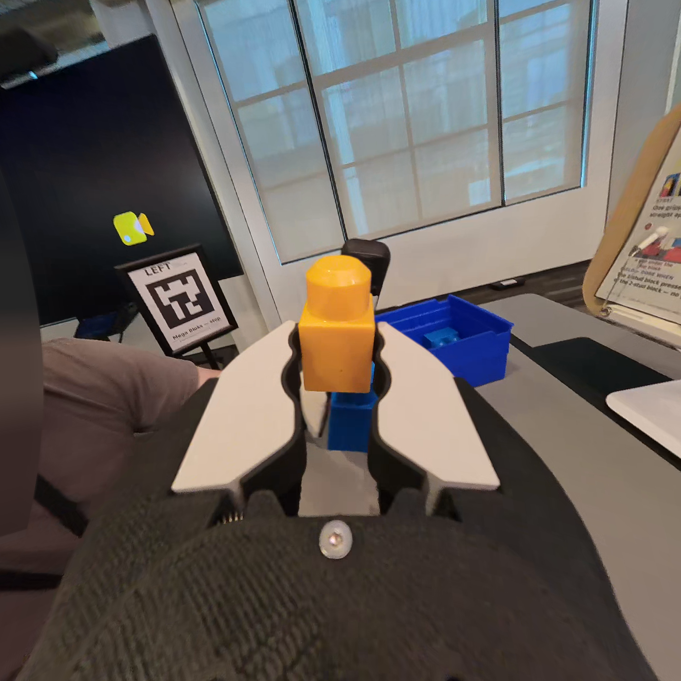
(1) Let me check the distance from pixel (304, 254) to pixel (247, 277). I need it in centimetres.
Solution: 61.8
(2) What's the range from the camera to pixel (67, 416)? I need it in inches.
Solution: 13.2
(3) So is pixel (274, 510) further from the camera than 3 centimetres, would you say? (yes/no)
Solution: yes
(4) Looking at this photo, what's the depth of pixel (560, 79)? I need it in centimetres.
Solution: 240.4
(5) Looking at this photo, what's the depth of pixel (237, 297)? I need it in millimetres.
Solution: 2809
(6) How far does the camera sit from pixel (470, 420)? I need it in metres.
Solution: 0.078
